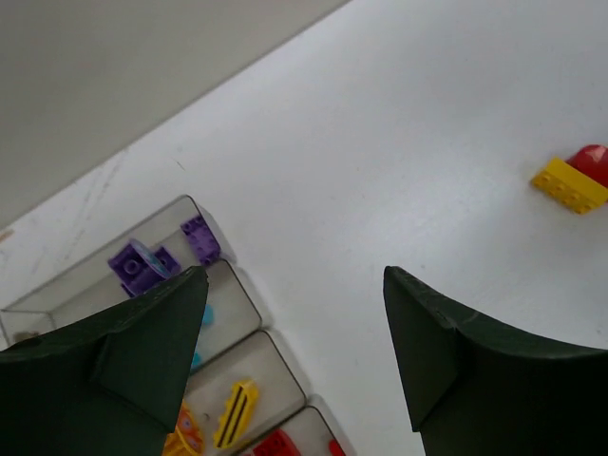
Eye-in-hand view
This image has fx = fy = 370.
In standard image pixel coordinates, would the check x(the yellow brick at x=560, y=180) < x(the purple lego at x=203, y=242) pass? no
In this photo, which edge of the purple lego at x=203, y=242 faces toward the yellow brick at x=560, y=180: right or left? right
